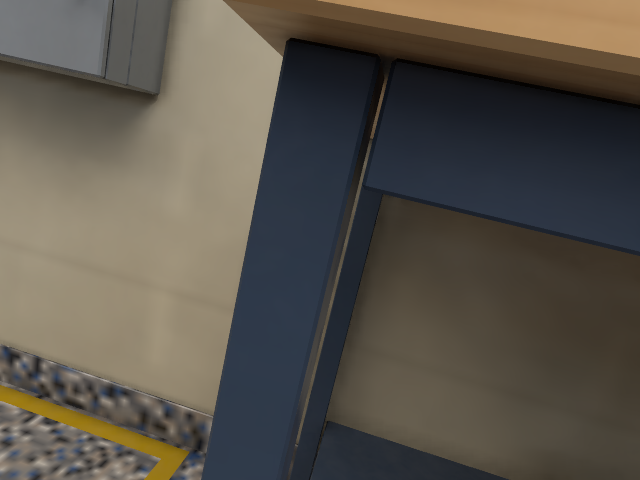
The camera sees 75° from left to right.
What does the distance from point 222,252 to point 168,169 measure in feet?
0.76

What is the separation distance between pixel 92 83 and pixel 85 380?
0.76m

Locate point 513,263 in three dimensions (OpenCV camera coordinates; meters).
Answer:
(0.401, 0.049, 0.869)

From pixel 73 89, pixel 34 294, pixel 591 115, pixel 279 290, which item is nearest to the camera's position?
pixel 591 115

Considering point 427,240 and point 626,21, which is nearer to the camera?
point 626,21

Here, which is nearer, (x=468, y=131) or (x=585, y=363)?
(x=468, y=131)

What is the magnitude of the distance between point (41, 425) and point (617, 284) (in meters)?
1.36

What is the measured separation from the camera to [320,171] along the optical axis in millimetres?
199

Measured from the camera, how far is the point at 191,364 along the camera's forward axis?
105.4 cm

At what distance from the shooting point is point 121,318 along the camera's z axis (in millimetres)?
1070

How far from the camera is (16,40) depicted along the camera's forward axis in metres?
0.78

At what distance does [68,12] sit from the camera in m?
0.75

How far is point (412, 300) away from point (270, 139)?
777mm

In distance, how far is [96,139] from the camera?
1.00 meters

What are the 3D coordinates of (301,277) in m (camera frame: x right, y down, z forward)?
(-0.009, 0.019, 0.210)

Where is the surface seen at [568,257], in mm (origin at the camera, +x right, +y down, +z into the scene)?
(502, 35, 847)

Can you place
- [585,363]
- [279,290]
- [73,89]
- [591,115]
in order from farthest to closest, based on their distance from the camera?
[73,89], [585,363], [279,290], [591,115]

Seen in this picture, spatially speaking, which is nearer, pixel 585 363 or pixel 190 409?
pixel 585 363

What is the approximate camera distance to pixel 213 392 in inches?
41.56

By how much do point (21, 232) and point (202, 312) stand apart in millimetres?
527

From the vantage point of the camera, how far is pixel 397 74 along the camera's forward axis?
0.610 ft

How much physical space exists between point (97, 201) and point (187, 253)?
0.859 ft

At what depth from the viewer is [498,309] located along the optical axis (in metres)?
0.89
